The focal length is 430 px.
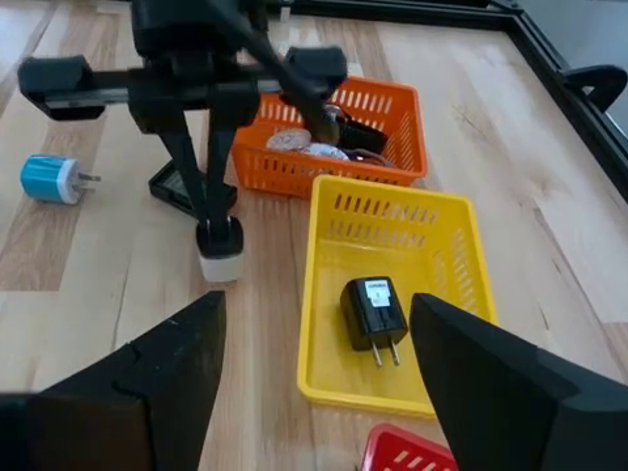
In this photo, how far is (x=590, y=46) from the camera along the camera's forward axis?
99.08 inches

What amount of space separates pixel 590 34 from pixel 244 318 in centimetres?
311.0

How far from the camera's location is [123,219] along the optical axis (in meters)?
0.316

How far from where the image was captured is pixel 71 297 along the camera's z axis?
0.271 metres

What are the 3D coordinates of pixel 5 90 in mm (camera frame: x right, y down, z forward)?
(-291, -137, 377)

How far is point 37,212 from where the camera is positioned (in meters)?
0.305

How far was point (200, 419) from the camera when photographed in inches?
3.26

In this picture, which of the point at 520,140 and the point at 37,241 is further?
the point at 520,140

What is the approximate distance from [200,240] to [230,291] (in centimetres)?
4.9

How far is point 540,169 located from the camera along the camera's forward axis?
17.22 inches

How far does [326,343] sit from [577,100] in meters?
0.420

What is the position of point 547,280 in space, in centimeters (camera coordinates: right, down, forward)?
(18.5, 3.6, 35.3)

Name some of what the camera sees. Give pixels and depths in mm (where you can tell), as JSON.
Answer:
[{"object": "yellow mesh basket", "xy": [452, 215]}, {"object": "small white adapter", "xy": [219, 257], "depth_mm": 268}]

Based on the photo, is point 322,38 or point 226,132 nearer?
point 226,132

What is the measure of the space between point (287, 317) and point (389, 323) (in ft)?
0.230

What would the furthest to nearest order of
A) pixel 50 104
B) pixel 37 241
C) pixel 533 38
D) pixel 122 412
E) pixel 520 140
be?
pixel 533 38
pixel 520 140
pixel 37 241
pixel 50 104
pixel 122 412

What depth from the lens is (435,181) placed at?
40.1 centimetres

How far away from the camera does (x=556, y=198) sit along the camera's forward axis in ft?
1.363
